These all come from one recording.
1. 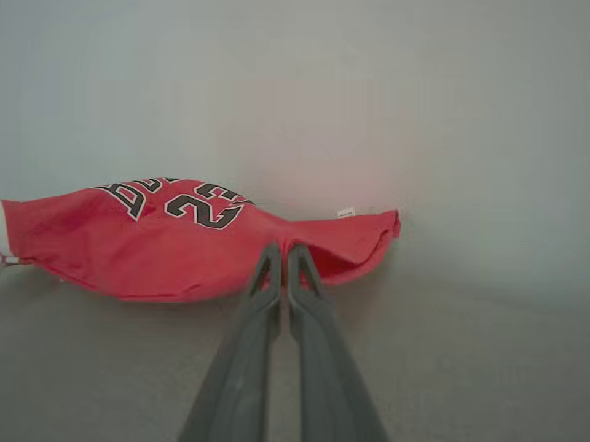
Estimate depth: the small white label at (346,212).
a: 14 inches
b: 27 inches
a
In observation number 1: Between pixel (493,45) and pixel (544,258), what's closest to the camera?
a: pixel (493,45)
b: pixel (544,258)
a
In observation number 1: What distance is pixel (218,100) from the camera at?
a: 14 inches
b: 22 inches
a
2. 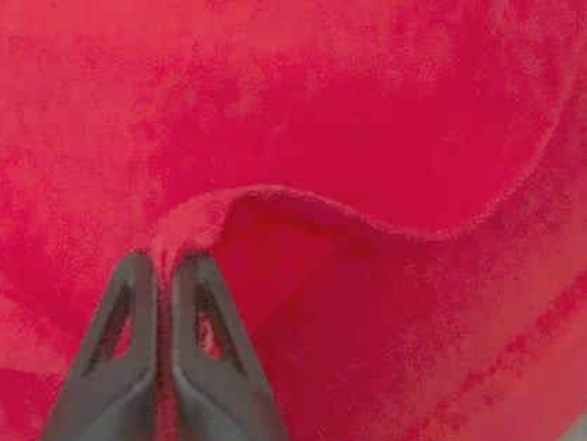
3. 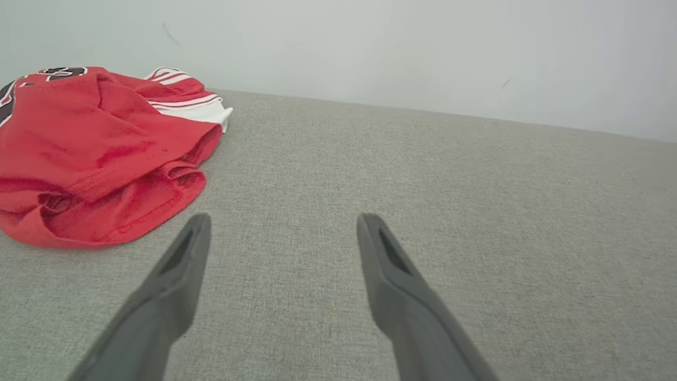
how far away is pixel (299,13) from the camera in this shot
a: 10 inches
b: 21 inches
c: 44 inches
b
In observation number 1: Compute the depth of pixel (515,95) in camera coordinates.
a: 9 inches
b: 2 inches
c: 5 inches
a
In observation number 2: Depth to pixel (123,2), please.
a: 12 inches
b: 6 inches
b
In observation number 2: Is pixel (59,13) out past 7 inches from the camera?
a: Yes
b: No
b
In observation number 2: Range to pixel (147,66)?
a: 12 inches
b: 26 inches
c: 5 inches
c
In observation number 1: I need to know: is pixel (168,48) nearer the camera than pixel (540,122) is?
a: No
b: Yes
a
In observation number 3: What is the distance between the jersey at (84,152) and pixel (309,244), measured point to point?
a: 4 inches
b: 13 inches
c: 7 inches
c
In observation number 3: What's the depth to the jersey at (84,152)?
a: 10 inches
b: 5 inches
a
